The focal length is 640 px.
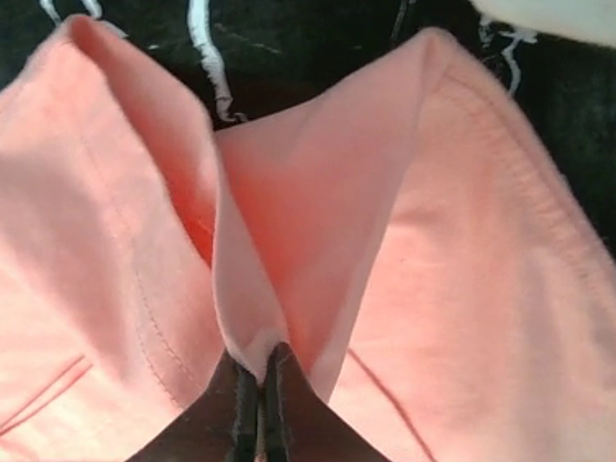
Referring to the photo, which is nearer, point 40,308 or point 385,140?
point 385,140

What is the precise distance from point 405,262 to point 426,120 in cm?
4.9

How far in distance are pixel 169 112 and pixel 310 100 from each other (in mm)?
47

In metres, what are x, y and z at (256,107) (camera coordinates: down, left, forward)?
(-0.041, 0.018, 0.218)

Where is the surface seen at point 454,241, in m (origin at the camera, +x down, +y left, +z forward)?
(0.004, -0.048, 0.214)

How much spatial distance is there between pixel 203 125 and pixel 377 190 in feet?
0.20

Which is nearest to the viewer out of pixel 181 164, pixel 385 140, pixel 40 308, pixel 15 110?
pixel 385 140

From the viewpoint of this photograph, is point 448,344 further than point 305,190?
Yes

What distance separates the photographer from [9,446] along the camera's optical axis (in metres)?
0.30

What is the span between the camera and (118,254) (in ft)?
0.79

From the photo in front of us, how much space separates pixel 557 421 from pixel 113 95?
7.49 inches

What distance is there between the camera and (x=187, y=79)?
0.723 ft

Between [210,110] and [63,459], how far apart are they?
18.7 cm

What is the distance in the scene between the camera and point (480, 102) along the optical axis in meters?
0.20

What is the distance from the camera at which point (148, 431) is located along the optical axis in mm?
274

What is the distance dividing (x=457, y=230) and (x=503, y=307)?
3.1cm

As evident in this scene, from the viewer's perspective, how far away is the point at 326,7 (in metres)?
0.20

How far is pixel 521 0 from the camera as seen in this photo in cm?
13.1

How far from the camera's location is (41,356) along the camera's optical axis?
10.87 inches

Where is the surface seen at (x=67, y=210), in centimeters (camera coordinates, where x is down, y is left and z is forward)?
(-0.8, 9.1, 23.9)

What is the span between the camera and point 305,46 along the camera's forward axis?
20.8 cm

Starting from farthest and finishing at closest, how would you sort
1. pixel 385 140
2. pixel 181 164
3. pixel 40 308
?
1. pixel 40 308
2. pixel 181 164
3. pixel 385 140
